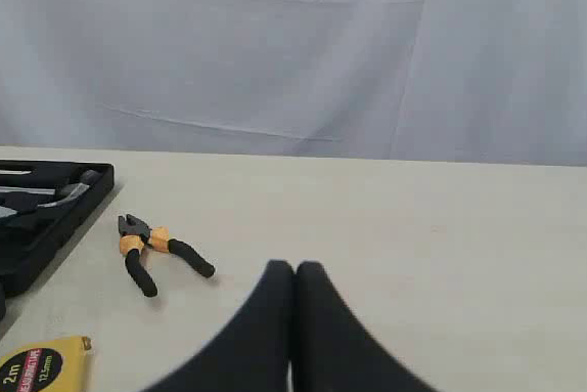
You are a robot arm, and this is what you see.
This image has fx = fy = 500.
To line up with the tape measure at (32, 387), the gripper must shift left.
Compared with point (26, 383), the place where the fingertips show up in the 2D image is higher.
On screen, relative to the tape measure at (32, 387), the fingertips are higher.
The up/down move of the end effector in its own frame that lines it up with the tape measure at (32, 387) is 17 centimetres down.
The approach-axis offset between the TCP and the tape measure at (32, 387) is 16 centimetres.
